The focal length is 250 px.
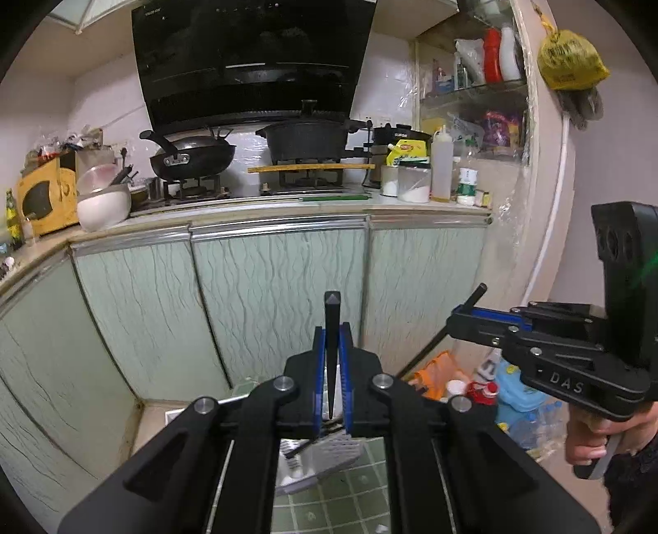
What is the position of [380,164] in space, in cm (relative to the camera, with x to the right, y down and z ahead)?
(19.0, -40.7, 86.8)

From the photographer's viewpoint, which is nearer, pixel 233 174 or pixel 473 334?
pixel 473 334

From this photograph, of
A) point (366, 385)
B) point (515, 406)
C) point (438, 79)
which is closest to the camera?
point (366, 385)

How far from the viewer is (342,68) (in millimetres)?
742

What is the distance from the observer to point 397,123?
1.054 metres

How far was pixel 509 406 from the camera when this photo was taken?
629mm

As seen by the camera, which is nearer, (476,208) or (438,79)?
(476,208)

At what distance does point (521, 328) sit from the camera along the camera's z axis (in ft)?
0.389

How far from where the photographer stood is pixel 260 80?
0.747 m

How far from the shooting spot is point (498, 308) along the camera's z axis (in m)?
0.708

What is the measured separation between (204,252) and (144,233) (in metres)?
0.179

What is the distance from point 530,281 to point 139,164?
1.659 meters

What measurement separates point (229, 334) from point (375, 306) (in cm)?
43.7

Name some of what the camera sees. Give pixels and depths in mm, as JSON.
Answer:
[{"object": "wok", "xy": [189, 158], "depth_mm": 623}, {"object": "black chopstick", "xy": [331, 312], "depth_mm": 106}, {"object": "black pot", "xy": [304, 138], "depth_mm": 714}, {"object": "blue container", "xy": [518, 390], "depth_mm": 627}]

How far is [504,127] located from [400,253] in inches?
23.70

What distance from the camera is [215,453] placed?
53 mm

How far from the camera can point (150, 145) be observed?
0.846 metres

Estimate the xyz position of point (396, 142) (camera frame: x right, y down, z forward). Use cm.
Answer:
(25.0, -48.9, 83.4)
